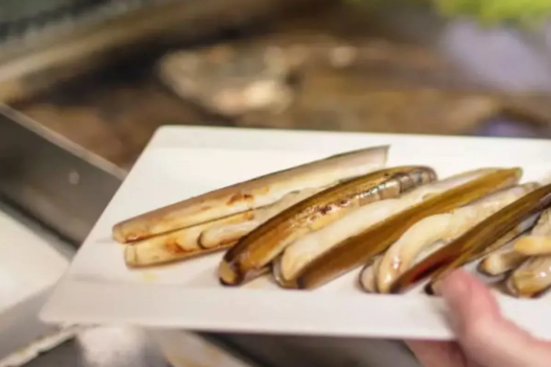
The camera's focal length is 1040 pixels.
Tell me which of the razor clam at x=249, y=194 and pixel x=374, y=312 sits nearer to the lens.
Pixel x=374, y=312.
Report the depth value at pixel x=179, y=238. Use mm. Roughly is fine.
435 millimetres.
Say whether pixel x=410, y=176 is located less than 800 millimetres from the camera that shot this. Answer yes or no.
Yes.
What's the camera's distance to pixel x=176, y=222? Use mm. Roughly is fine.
443 millimetres.
